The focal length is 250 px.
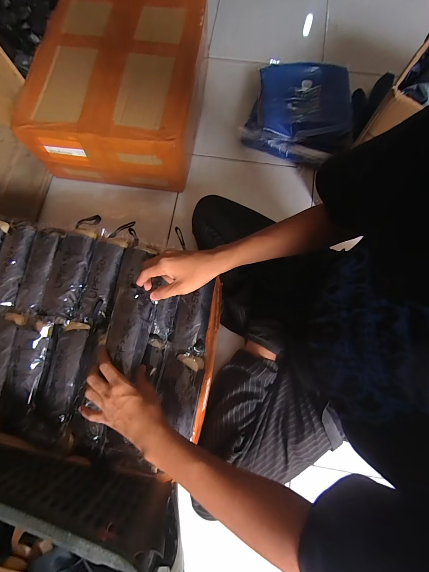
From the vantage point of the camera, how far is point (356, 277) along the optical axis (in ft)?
0.983

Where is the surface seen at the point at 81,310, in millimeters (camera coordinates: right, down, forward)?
(-249, 46, 470)

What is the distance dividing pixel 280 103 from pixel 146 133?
1.326 ft

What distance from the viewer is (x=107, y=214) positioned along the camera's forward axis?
723 millimetres

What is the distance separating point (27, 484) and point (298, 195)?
0.856m

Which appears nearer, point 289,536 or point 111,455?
point 289,536

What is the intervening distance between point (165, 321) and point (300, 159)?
625mm

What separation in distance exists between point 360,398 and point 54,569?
1.275ft

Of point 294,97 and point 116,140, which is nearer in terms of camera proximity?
point 116,140

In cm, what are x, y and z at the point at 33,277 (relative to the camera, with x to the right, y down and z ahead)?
(-34.6, -1.6, 47.8)

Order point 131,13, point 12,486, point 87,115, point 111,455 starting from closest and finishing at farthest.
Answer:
point 12,486 → point 111,455 → point 87,115 → point 131,13

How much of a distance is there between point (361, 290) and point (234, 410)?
1.149 ft

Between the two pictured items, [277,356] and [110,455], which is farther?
[277,356]

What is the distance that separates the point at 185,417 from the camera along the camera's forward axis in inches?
16.48

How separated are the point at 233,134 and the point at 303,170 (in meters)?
0.264

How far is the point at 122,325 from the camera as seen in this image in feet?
1.365

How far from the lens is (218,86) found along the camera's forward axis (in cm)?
83.9

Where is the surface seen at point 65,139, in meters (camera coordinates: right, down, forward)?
(-0.349, -0.344, 0.586)

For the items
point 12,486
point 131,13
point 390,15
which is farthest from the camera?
point 390,15

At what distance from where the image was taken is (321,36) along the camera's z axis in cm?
113.6

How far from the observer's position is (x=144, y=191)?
74.4 cm

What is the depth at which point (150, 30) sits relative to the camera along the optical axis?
0.680 m

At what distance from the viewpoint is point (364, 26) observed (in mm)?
957
